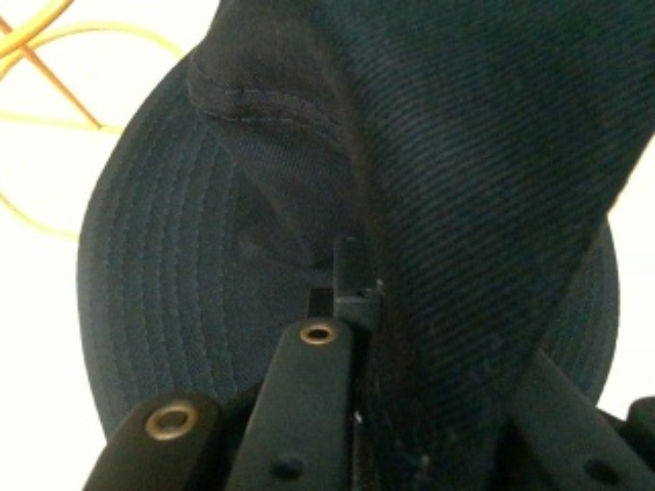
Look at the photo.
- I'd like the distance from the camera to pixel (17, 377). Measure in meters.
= 0.290
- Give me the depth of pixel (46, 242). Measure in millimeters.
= 306
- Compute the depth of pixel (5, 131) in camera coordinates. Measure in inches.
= 12.5
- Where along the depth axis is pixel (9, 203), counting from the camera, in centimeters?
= 30.7
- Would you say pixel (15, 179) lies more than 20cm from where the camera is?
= Yes
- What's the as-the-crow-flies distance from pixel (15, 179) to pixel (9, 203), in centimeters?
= 1.8
